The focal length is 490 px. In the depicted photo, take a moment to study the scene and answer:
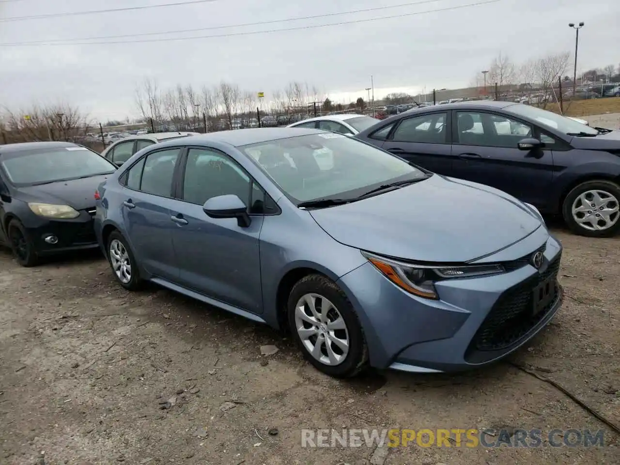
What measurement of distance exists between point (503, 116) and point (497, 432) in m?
4.50

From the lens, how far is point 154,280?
4680mm

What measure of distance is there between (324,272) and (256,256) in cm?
64

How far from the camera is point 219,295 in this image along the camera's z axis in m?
3.86

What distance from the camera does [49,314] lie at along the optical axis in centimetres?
482

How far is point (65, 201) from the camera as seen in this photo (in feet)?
20.9

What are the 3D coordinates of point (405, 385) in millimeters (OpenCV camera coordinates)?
(590, 946, 3051)

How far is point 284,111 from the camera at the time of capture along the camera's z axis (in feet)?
115

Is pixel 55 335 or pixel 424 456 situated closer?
pixel 424 456

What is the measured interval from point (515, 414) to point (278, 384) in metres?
1.41

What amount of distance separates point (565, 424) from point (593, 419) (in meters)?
0.15

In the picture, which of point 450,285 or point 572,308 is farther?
point 572,308

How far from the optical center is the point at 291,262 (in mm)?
3137

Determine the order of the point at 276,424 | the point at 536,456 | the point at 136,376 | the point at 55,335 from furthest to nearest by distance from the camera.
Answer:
1. the point at 55,335
2. the point at 136,376
3. the point at 276,424
4. the point at 536,456

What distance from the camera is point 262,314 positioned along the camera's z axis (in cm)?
351

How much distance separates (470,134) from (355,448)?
4.76 m

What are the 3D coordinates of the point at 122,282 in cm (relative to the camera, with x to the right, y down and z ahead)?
(-197, 52, 519)

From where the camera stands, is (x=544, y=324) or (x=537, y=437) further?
(x=544, y=324)

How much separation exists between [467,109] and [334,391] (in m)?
4.56

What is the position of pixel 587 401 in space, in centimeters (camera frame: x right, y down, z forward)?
(152, 93, 270)

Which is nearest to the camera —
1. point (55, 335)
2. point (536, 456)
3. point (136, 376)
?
point (536, 456)

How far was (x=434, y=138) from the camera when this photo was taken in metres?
6.54

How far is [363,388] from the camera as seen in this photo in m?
3.05
